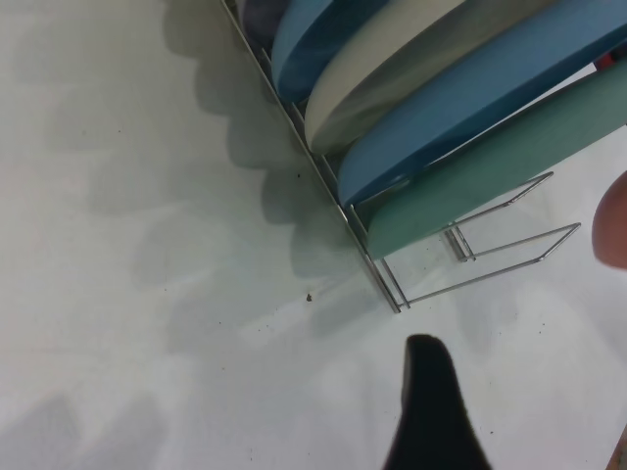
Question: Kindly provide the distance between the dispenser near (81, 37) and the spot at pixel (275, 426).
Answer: This photo doesn't show any dispenser.

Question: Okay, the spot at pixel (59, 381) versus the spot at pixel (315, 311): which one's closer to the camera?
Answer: I'd say the spot at pixel (59, 381).

